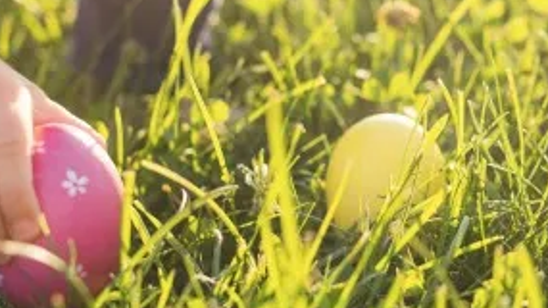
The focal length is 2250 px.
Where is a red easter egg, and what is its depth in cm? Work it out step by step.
Position in the image: (70, 220)
Edge pixels: (47, 307), (87, 133)
Span in pixels = √((87 - 47)² + (307 - 133)²) = 179 px
Physical span ≈ 5.9 cm
Depth = focal length × physical span / span in pixels = 2250 × 5.9 / 179 = 74.2 cm
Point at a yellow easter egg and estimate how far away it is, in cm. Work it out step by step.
Position in the image: (381, 168)
Edge pixels: (329, 201), (431, 139)
Span in pixels = √((431 - 329)² + (201 - 139)²) = 119 px
Physical span ≈ 4.3 cm
Depth = focal length × physical span / span in pixels = 2250 × 4.3 / 119 = 81.3 cm
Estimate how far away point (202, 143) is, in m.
0.872
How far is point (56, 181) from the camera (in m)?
0.739
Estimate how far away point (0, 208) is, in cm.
68.8
